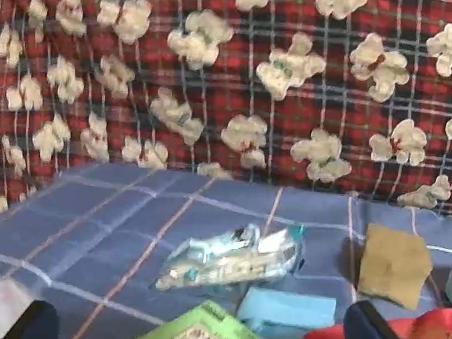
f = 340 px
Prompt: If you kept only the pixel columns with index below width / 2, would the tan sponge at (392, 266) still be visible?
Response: no

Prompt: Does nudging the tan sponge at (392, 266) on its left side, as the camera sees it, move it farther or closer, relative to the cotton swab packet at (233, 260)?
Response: farther

